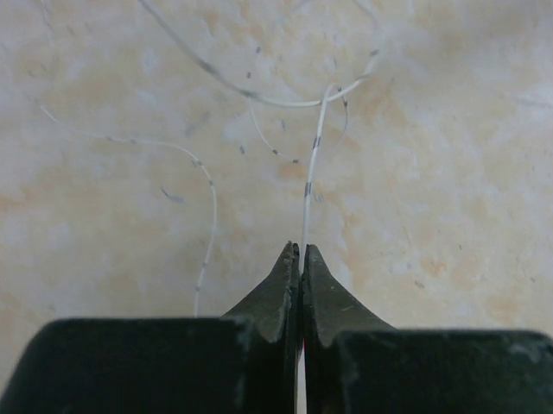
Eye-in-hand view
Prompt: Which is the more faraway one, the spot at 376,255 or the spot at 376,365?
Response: spot at 376,255

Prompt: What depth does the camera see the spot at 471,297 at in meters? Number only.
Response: 0.228

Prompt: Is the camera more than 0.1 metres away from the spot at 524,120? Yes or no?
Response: yes

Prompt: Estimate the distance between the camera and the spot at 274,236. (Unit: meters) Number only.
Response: 0.251

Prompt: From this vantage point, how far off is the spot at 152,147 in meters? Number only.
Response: 0.275

